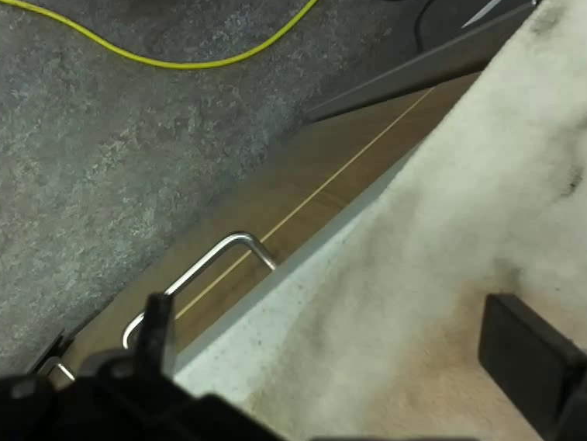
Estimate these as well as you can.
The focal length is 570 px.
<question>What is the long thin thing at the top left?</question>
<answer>A yellow cable</answer>
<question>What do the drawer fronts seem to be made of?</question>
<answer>They seem to be made of brown wood or a wood-look material.</answer>
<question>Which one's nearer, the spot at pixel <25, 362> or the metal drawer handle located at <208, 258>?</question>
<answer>the metal drawer handle located at <208, 258></answer>
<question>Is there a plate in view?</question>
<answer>No, there is no plate in view.</answer>
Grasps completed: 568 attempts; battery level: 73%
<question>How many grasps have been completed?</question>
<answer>568 grasp attempts have been completed.</answer>
